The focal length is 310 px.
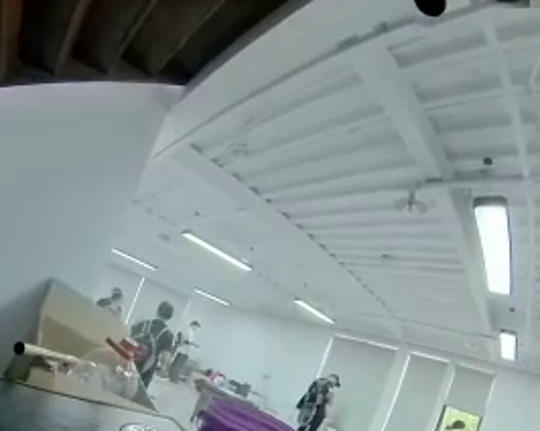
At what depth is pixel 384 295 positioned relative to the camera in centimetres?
470.9

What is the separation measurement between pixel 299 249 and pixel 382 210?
136.0cm

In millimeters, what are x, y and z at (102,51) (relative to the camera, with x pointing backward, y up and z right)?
(-1394, 870, -732)

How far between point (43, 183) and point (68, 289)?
563 mm

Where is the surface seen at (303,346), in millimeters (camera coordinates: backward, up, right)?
(-5537, -2317, 725)

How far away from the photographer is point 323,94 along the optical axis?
6.436 ft

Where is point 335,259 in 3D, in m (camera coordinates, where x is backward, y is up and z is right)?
(-4.108, -0.521, 0.837)

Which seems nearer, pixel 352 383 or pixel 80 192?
pixel 80 192

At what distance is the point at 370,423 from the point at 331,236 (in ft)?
11.806

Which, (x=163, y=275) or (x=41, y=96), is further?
(x=163, y=275)

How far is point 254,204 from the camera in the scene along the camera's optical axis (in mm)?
3221

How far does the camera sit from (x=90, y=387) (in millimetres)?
714

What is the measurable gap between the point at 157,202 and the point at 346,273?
2631 millimetres

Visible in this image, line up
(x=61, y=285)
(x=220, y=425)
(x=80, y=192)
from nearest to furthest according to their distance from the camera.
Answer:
(x=220, y=425), (x=61, y=285), (x=80, y=192)

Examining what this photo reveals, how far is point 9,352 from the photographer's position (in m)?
1.010

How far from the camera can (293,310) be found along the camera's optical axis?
18.300ft

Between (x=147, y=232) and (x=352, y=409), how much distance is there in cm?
473.7

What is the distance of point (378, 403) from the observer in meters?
4.940

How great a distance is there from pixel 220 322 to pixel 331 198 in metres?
3.249

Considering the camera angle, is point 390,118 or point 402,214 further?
point 402,214

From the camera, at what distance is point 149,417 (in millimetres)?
640

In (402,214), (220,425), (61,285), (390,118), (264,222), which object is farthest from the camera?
(264,222)

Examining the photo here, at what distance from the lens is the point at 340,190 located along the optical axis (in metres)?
2.804
